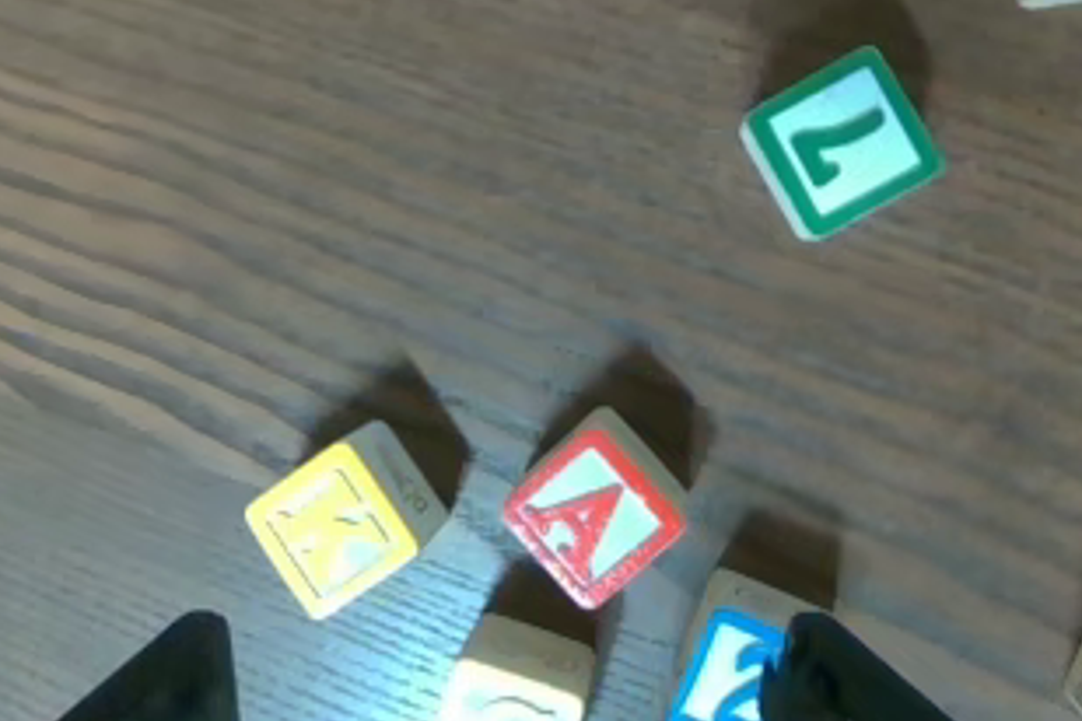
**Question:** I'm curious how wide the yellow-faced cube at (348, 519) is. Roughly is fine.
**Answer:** Approximately 39 millimeters.

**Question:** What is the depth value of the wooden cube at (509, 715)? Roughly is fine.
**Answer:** Around 244 millimeters.

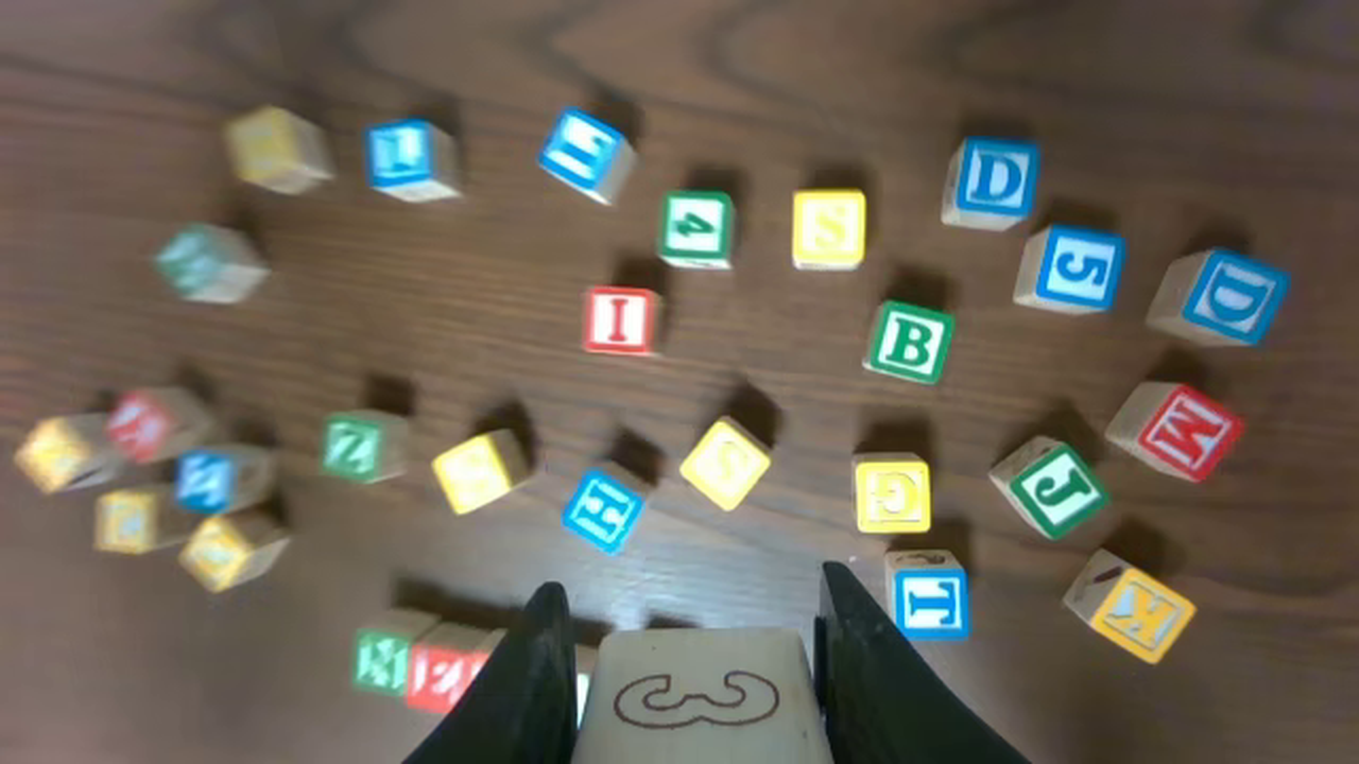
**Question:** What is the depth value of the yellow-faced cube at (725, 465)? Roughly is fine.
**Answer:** Around 309 millimeters.

